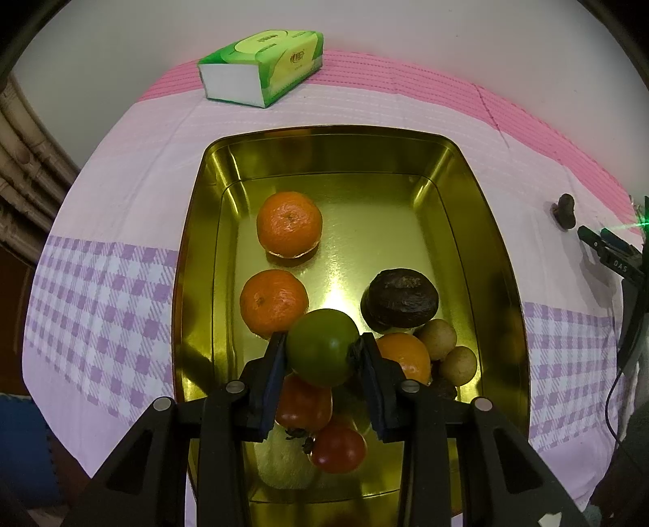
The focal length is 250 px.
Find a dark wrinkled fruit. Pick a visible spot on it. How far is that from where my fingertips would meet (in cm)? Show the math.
Where the fingertips would meet: at (322, 340), depth ≈ 13.1 cm
Dark wrinkled fruit: at (400, 298), depth ≈ 12.8 cm
Ahead = object depth − fingertip depth = 12.8 − 13.1 = -0.3 cm
Right of the fingertips ≈ 4.1 cm
Down from the fingertips ≈ -2.3 cm
Distance = √(ahead² + right² + down²) = √((-0.3)² + 4.1² + (-2.3)²) = 4.7 cm
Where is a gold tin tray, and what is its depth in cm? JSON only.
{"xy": [357, 142], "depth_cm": 15.5}
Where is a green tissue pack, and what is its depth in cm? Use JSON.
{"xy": [264, 67], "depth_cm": 17.5}
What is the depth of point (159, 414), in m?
0.057
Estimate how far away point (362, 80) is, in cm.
25.1
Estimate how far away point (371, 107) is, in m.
0.227
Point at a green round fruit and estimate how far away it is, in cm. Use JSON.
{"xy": [323, 353], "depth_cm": 10.0}
